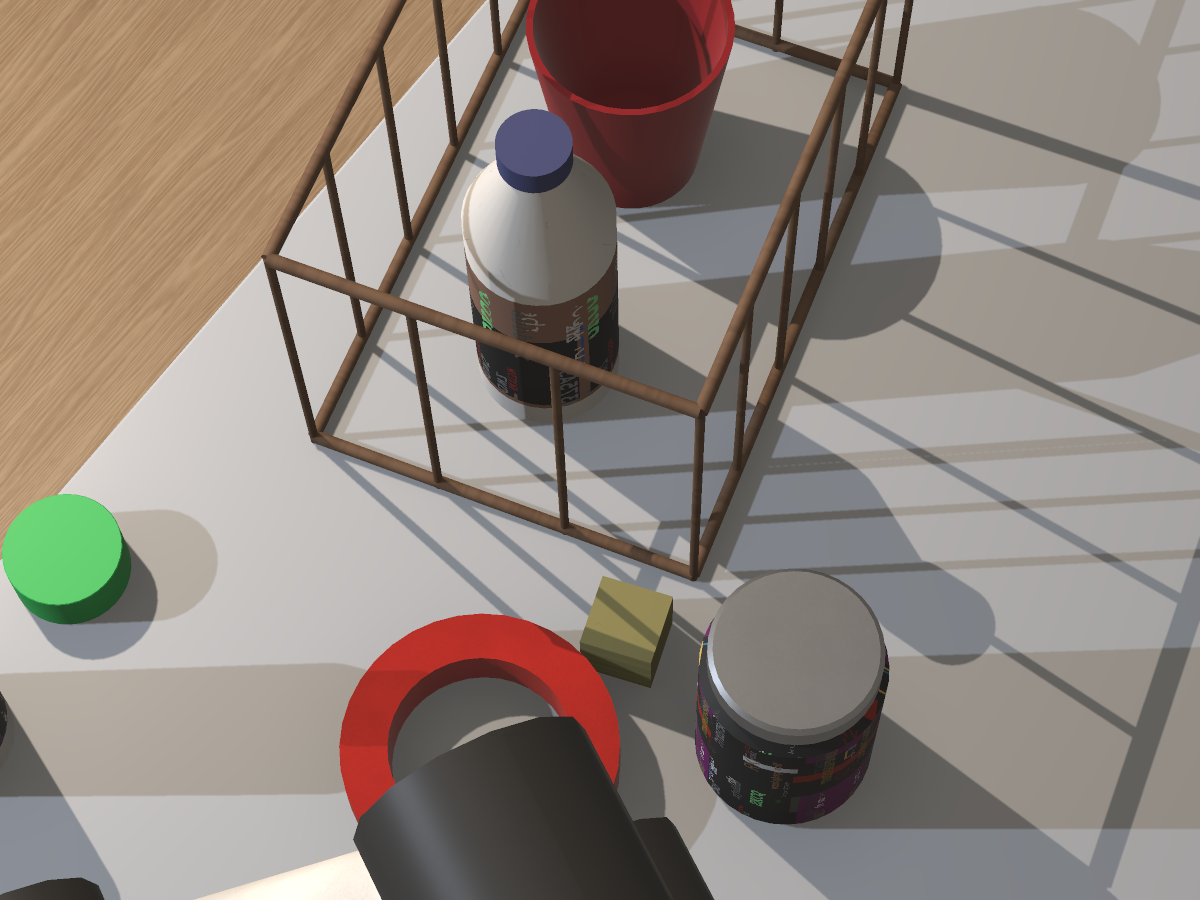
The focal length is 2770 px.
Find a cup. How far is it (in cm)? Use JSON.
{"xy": [633, 75], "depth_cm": 127.8}
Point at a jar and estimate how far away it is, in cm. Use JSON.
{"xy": [789, 695], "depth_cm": 104.9}
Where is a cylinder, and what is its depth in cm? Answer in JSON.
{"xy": [66, 559], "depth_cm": 117.5}
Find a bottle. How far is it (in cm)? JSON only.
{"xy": [542, 265], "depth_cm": 109.8}
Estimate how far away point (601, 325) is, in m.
1.163
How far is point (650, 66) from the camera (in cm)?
127.1
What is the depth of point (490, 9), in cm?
126.1
